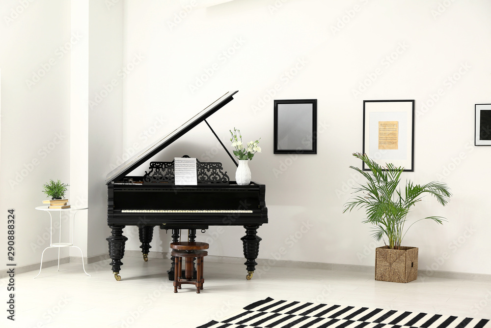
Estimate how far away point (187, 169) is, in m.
5.273
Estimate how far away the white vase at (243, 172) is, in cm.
533.2
